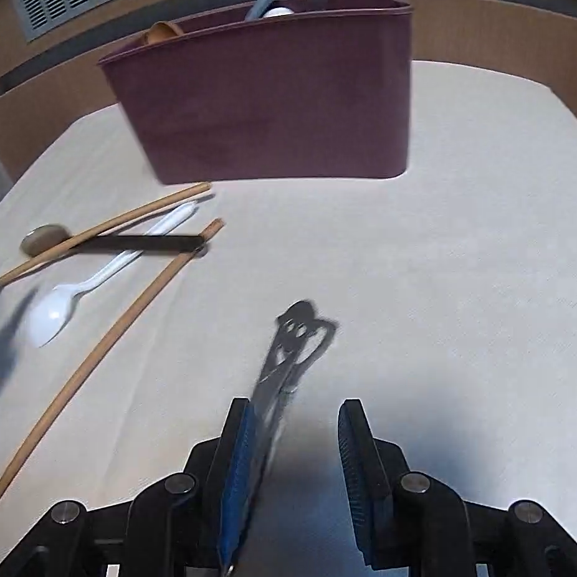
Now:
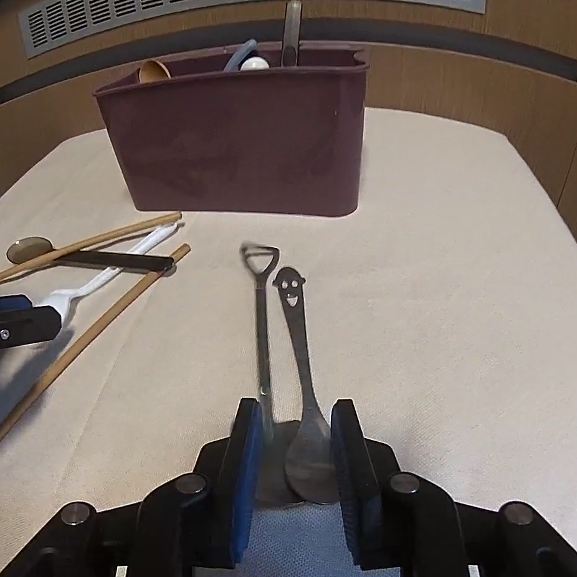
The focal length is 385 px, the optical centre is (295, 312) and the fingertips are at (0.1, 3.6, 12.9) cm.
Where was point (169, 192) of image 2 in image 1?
[194, 162]
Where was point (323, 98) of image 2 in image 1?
[362, 44]
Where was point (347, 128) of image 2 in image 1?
[391, 76]
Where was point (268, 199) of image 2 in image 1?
[307, 161]
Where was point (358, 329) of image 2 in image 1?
[422, 309]
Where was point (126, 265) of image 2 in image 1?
[148, 247]
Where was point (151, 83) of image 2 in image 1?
[161, 43]
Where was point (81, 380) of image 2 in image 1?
[109, 385]
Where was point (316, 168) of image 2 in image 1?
[359, 124]
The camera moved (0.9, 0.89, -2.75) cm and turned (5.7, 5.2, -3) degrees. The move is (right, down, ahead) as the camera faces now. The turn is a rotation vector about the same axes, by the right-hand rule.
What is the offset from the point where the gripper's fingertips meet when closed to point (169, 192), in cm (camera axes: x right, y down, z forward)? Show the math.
Same point in image 1: (194, 162)
Lens distortion: too large to triangulate
Depth ≈ 26.4 cm
Right of the camera ≈ -9.3 cm
Down from the camera ≈ -8.9 cm
Offset = (right, down, depth) - fingertips = (-9.3, -8.9, 26.4) - (0.1, 3.6, 12.9) = (-9.4, -12.5, 13.5) cm
If I closed now, would that point be between the fingertips? no
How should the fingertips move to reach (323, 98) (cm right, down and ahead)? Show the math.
Same point in image 1: (362, 44)
Lens distortion: too large to triangulate
Depth ≈ 19.3 cm
Right of the camera ≈ 1.6 cm
Down from the camera ≈ -12.1 cm
Offset = (right, down, depth) - fingertips = (1.6, -12.1, 19.3) - (0.1, 3.6, 12.9) = (1.5, -15.7, 6.4) cm
If I closed now, would that point be between the fingertips? no
